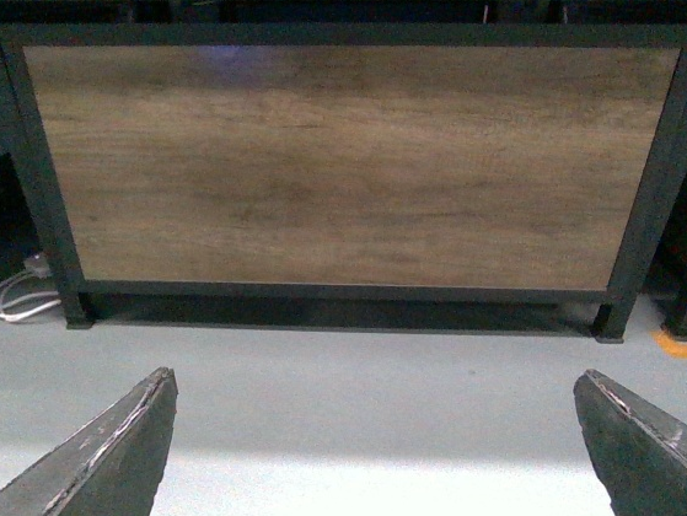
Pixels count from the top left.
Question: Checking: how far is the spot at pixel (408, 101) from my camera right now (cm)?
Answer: Around 72.7 centimeters.

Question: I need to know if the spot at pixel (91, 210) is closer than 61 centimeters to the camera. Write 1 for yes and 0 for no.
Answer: 0

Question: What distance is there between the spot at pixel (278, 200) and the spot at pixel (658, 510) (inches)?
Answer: Looks like 29.9 inches.

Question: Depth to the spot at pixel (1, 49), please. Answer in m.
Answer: Roughly 0.706 meters.

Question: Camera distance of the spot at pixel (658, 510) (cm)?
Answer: It's roughly 7.8 centimeters from the lens.

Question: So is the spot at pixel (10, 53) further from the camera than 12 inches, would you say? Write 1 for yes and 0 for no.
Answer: 1

